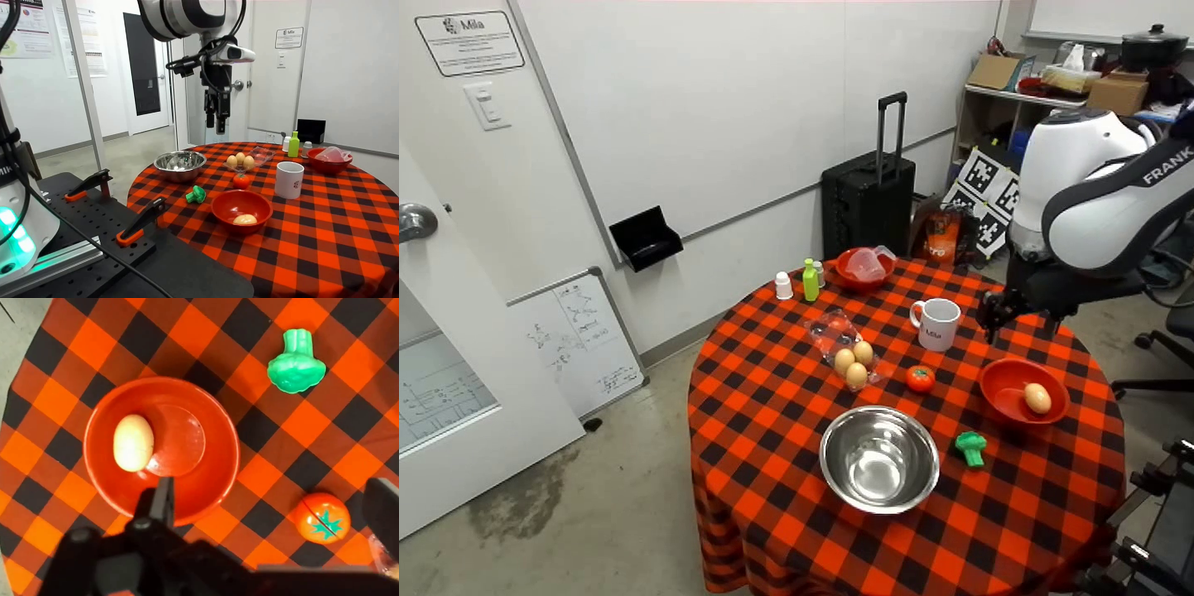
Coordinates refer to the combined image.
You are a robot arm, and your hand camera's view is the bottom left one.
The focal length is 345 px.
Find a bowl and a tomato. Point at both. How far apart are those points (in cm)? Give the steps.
Bowl: pixel (207, 446), depth ≈ 39.6 cm
Tomato: pixel (323, 517), depth ≈ 36.8 cm
Gap across the image ≈ 14.7 cm
Depth gap = 39.6 - 36.8 = 2.8 cm
Straight-line distance = √(gap across the image² + depth gap²) = √(14.7² + 2.8²) = 15.0 cm
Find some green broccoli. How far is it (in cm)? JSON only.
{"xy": [297, 368], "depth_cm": 32.2}
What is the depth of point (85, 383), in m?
0.389
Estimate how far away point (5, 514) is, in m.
0.444
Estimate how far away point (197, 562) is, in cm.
9.1
